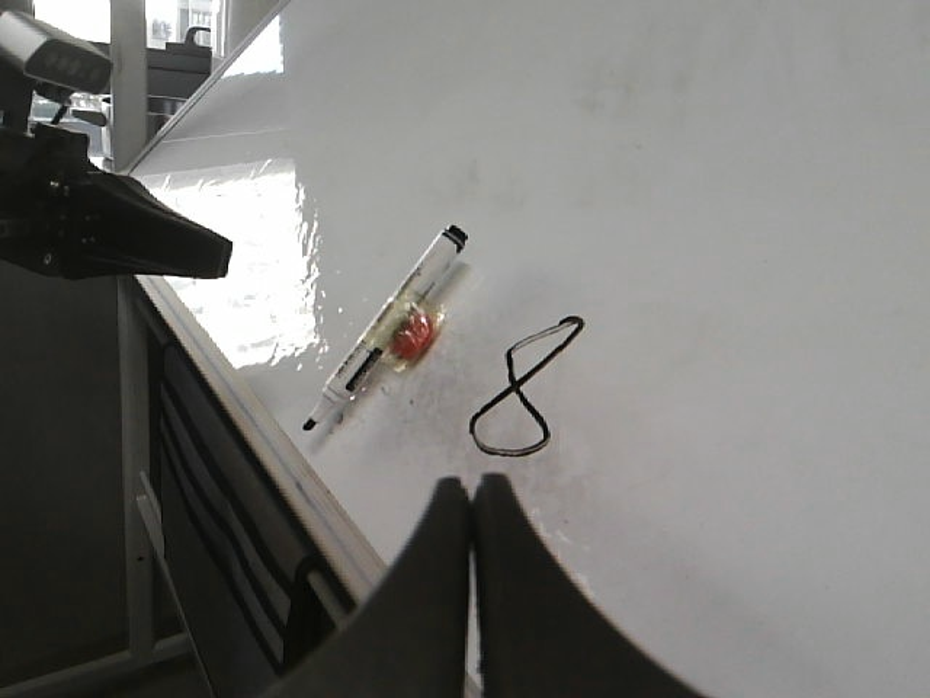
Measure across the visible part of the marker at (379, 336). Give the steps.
Actual size ≈ 14.2 cm
Opposite edges: (311, 428), (459, 230)
Size in the image = sqrt((459 - 311)^2 + (428 - 230)^2) = 247 px
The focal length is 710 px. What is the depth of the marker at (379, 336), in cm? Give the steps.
Depth = focal length * actual size / size in the image = 710 * 14.2 / 247 = 40.8 cm
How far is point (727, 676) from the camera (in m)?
0.228
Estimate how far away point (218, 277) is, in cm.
37.9
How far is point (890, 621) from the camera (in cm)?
21.2
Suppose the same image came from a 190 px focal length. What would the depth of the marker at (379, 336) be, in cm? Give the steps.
Depth = focal length * actual size / size in the image = 190 * 14.2 / 247 = 10.9 cm
